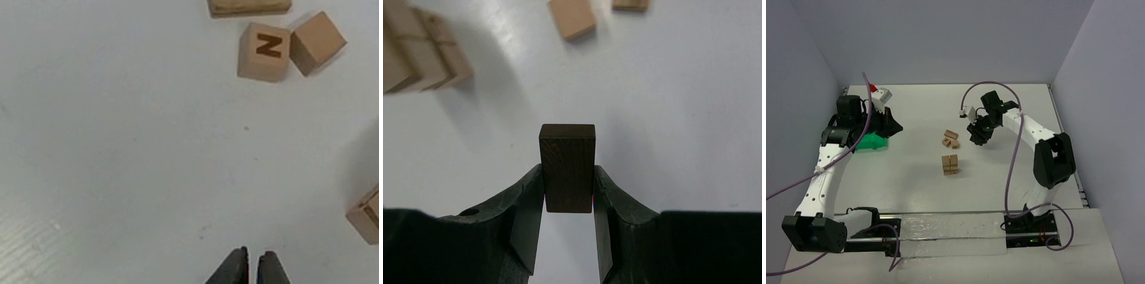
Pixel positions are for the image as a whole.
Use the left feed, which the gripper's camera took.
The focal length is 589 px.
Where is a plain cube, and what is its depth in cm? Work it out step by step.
Location: (318, 41)
Edge pixels: (292, 57), (336, 28)
Apparent span = √((336 − 292)² + (57 − 28)²) = 53 px
Physical span ≈ 3.7 cm
Distance from the camera = focal length × physical span / apparent span = 589 × 3.7 / 53 = 41.1 cm
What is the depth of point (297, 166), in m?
0.428
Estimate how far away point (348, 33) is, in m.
0.459
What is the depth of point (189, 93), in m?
0.411
